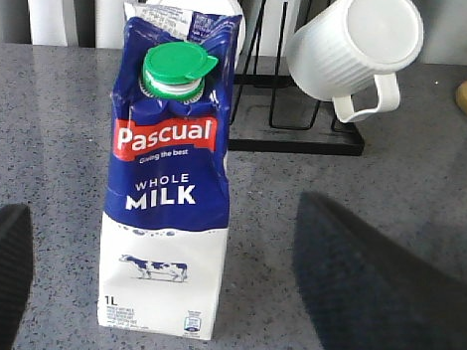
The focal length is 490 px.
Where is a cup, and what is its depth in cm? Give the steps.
Location: (367, 37)
Opposite edges: (312, 96), (419, 13)
Apparent size = √((419 - 312)² + (96 - 13)²) = 135 px
Physical size ≈ 11.2 cm
Distance from the camera = focal length × physical size / apparent size = 490 × 11.2 / 135 = 40.7 cm
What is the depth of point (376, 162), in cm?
47.7
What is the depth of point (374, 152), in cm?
49.0
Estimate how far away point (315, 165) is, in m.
0.464
